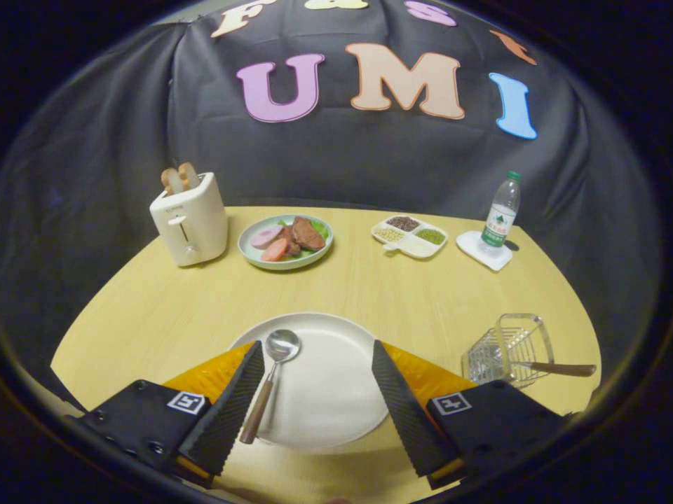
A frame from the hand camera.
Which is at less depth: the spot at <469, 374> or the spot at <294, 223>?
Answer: spot at <469, 374>
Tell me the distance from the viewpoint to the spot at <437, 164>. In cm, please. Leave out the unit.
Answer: 60.3
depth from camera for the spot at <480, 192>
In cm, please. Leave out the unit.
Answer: 61.8
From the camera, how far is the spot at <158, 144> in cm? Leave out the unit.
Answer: 58.2
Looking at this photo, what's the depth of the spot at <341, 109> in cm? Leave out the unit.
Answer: 54.6
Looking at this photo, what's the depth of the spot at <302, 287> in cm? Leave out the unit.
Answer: 39.8
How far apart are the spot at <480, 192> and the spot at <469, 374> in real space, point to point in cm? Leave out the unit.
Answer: 64.1
